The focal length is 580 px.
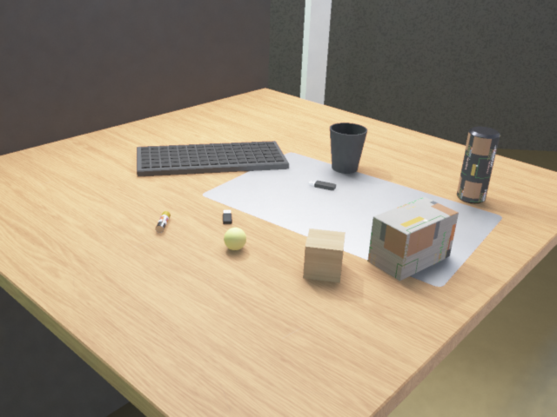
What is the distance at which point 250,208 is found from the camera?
101.7 centimetres

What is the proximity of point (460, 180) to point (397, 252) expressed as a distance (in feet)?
1.047

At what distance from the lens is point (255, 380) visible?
25.41 inches

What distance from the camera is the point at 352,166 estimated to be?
1162mm

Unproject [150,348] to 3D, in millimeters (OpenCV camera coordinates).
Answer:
(-151, 166, 685)

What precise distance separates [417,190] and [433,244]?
0.901 feet

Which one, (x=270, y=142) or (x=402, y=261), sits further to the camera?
(x=270, y=142)

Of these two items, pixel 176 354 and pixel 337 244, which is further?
pixel 337 244

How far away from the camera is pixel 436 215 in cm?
85.0

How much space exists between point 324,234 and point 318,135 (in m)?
0.567

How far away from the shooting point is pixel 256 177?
1.134 m

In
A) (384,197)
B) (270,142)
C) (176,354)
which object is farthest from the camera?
(270,142)

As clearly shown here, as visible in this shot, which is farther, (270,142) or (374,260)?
(270,142)

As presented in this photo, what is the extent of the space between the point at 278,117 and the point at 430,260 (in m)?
0.719

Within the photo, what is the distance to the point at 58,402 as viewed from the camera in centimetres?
152.2

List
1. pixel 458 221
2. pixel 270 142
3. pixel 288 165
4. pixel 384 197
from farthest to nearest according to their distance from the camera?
pixel 270 142 → pixel 288 165 → pixel 384 197 → pixel 458 221

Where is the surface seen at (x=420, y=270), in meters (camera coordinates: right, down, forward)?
(0.210, 0.092, 0.856)

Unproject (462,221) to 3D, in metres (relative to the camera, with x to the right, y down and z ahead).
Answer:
(0.318, 0.023, 1.001)

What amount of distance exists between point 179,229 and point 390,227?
34.1 cm

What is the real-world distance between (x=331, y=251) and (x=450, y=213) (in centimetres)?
19.7

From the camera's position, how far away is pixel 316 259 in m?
0.811

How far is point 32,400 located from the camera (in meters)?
1.456

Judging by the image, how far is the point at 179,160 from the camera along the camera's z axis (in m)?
1.162
